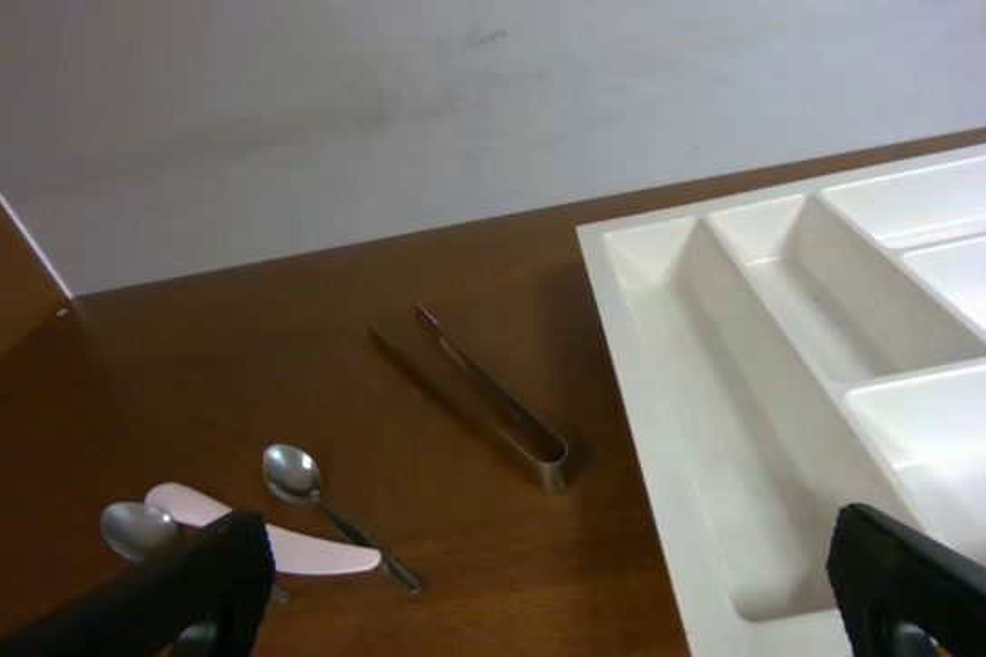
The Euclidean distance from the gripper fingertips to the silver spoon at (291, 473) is 28.8 centimeters.
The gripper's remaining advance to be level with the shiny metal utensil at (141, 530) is 17.0 centimeters.
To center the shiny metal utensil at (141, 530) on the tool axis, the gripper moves 22.7 centimeters to the left and 16.8 centimeters down.
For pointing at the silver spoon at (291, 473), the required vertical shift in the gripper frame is down.
